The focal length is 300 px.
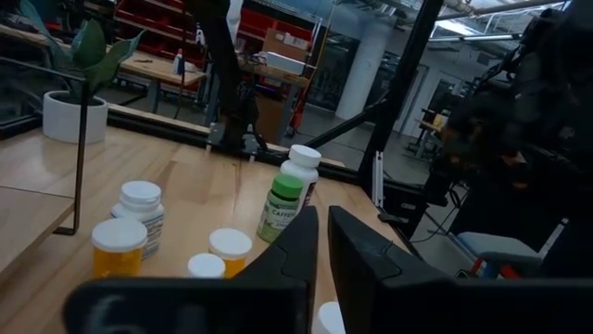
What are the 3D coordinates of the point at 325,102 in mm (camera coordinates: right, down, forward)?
(421, -1044, 4659)

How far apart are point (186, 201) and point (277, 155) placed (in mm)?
340

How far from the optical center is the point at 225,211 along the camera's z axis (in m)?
0.499

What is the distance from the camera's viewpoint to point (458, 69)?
431.6 centimetres

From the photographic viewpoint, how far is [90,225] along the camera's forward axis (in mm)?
371

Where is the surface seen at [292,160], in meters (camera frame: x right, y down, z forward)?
(-0.010, -0.015, 0.466)

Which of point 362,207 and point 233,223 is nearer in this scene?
point 233,223

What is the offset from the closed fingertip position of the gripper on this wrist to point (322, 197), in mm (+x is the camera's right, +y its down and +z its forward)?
(45, 43, 574)

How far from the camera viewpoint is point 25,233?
27.0 cm

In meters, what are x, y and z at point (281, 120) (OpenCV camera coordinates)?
(-0.161, -0.460, 2.786)

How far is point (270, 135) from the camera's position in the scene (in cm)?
284.3

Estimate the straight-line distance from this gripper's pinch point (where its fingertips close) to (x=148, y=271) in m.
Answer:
0.300

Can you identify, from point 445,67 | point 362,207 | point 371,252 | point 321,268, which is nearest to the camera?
point 371,252

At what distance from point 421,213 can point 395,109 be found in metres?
0.329

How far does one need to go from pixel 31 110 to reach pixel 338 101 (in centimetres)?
433.4

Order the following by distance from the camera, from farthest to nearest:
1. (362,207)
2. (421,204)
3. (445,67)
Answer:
(445,67) → (421,204) → (362,207)

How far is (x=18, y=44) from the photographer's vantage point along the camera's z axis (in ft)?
7.084

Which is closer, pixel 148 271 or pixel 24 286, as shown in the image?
pixel 24 286

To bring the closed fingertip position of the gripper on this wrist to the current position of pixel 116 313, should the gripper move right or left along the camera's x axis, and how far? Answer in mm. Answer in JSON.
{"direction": "left", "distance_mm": 31}

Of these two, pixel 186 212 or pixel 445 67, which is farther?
pixel 445 67

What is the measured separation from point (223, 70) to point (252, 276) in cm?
62.5

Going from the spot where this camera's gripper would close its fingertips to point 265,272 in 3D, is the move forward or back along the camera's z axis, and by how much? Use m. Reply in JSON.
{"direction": "back", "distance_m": 0.049}

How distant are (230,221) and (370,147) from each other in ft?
1.530

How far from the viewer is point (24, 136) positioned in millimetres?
524

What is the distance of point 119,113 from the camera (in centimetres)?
73.6

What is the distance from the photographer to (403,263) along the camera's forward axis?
0.214ft

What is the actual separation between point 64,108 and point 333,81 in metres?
4.340
